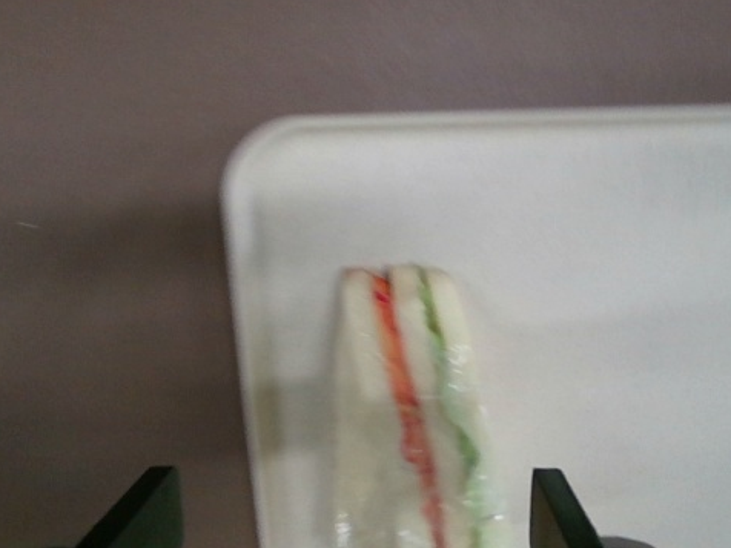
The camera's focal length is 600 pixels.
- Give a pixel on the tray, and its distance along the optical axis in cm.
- column 679, row 370, 28.7 cm
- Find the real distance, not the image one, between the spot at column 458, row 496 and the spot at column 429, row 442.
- roughly 2.3 cm
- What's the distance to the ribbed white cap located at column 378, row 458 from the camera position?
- not in the image
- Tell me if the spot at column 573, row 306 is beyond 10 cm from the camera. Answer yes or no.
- yes
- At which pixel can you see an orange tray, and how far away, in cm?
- no orange tray in view
